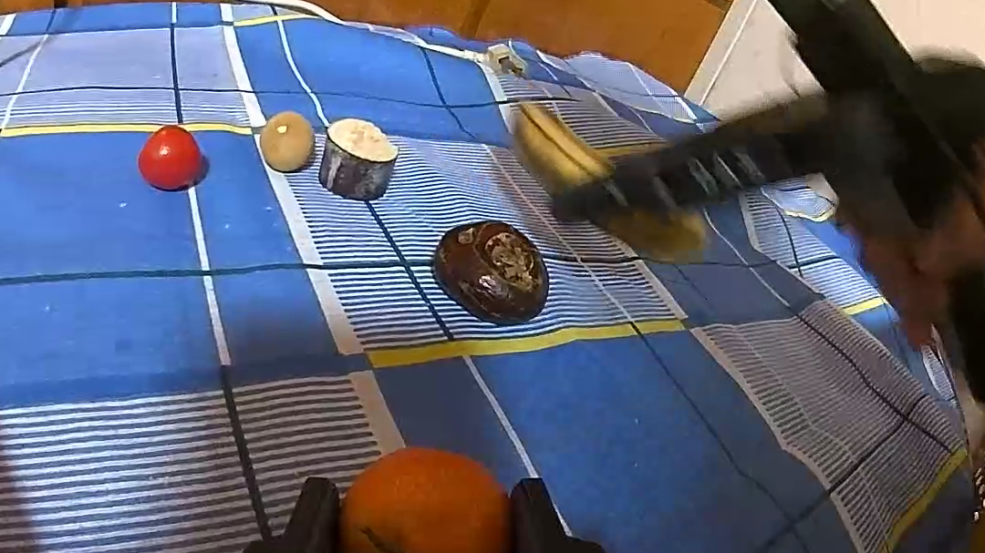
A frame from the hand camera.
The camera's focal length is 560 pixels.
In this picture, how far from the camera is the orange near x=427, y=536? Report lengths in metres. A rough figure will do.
0.10 metres
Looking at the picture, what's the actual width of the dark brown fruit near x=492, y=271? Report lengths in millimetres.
47 millimetres
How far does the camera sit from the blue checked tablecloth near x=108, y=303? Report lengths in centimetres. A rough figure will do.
16 centimetres
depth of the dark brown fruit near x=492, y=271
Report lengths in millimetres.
199 millimetres
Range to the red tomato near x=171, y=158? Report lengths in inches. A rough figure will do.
8 inches
